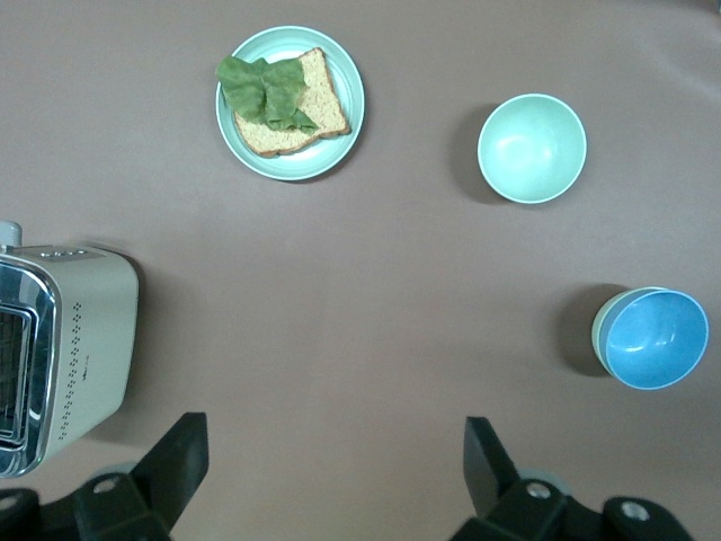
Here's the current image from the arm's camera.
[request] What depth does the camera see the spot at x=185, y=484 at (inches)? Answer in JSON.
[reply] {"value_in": 5.2}
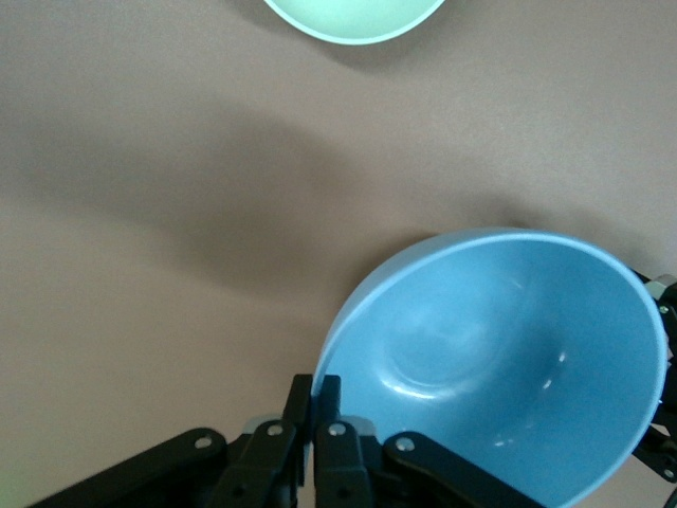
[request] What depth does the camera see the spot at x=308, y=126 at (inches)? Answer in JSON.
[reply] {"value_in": 11.6}
